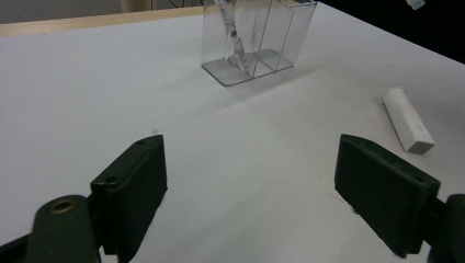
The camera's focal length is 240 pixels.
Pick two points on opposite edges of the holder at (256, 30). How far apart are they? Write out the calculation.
True span ≈ 13.2 cm
Edge pixels: (202, 42), (302, 42)
Span in the image = 302 - 202 = 100 px
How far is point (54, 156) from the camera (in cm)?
18.6
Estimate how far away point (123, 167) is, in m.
0.07
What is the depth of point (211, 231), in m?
0.16
